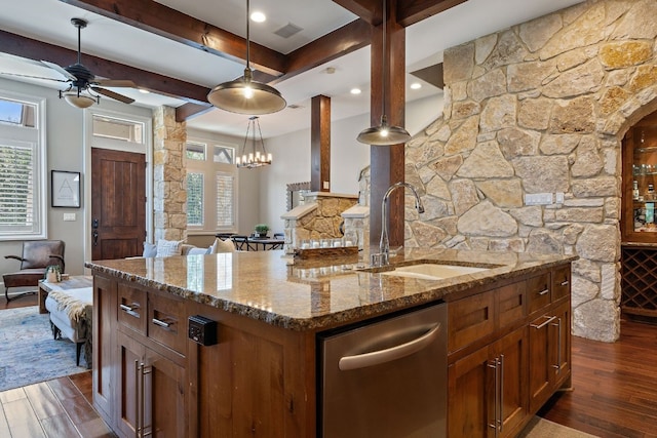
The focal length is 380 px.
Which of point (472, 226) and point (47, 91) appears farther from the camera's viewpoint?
point (47, 91)

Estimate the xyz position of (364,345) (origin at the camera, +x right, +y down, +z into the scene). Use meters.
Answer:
(0.10, 0.34, 1.00)

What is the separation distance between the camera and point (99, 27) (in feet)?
13.2

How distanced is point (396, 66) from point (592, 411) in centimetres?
283

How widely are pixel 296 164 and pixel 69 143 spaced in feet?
14.3

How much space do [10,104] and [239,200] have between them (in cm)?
469

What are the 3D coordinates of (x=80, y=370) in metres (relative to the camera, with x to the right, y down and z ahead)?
(-1.88, 1.15, 2.85)

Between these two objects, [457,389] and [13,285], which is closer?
[457,389]

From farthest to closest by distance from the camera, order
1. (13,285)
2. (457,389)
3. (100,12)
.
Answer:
(13,285)
(100,12)
(457,389)

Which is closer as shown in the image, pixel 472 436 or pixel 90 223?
pixel 472 436

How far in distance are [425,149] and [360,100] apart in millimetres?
2281

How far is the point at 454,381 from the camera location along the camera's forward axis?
1.34 m

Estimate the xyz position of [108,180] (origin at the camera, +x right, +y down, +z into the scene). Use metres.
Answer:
(-3.87, -0.69, 6.62)

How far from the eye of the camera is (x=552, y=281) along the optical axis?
83.9 inches

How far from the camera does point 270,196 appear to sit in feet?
31.0

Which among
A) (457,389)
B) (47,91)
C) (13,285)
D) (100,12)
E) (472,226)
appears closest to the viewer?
(457,389)

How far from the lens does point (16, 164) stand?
571cm

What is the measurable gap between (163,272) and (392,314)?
0.99m

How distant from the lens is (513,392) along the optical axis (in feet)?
5.66

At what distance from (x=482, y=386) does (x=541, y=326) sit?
66 cm

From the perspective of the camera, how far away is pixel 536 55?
12.0ft

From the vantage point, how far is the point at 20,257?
5.48 meters

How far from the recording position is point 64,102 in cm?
614
